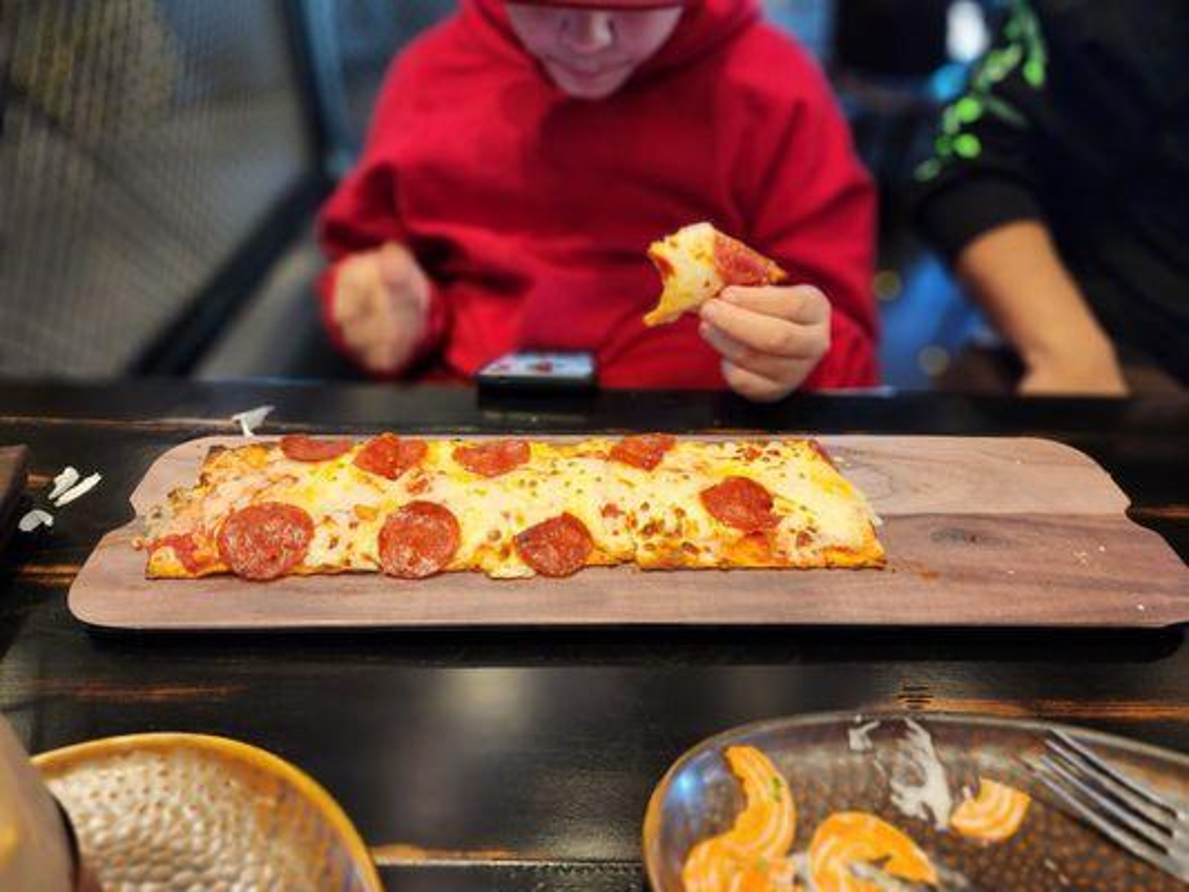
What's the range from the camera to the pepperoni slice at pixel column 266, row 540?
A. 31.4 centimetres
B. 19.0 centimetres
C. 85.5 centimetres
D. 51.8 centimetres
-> D. 51.8 centimetres
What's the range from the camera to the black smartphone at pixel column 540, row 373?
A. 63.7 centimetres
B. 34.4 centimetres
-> A. 63.7 centimetres
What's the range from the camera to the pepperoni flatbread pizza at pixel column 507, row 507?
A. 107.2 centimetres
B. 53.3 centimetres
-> B. 53.3 centimetres
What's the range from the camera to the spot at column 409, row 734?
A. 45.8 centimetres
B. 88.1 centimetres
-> A. 45.8 centimetres
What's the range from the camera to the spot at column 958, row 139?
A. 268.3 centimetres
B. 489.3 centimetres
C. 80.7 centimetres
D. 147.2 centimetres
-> C. 80.7 centimetres
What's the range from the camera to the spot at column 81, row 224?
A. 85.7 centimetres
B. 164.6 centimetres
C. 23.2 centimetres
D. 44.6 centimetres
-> A. 85.7 centimetres
